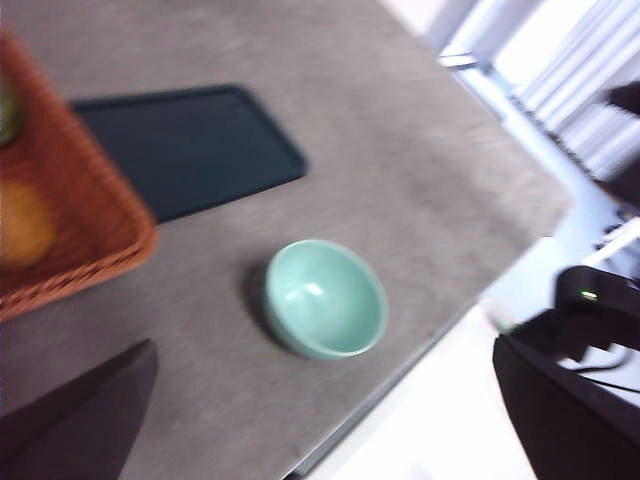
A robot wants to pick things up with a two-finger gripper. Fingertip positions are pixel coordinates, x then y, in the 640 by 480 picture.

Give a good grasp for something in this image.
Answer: [[311, 302], [386, 346]]

